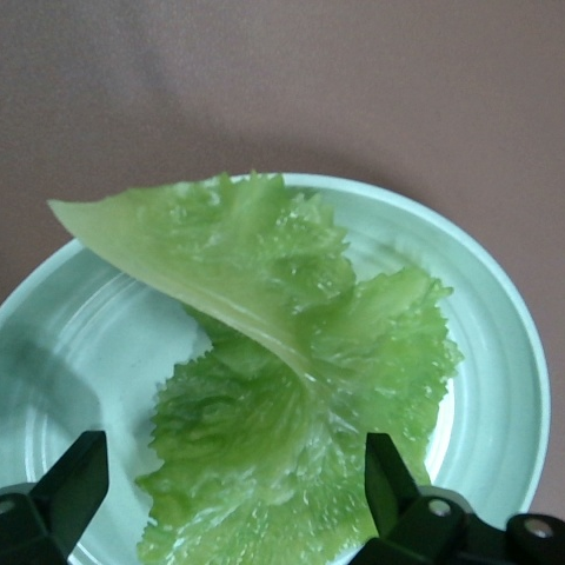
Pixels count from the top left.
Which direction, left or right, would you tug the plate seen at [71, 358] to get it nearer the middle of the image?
right

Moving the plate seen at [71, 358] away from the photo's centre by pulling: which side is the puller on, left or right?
left

